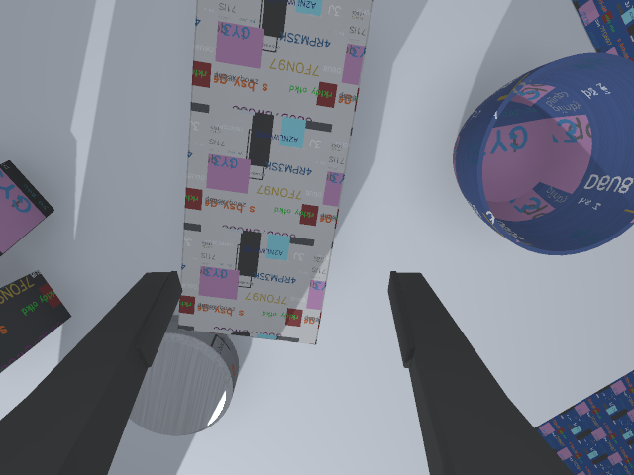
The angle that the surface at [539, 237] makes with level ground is 82°.
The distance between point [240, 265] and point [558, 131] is 22 centimetres.
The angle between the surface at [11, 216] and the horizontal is 90°.
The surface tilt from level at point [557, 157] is 69°.
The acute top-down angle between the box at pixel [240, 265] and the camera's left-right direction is 81°.
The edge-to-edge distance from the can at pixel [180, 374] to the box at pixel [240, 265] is 4 centimetres.
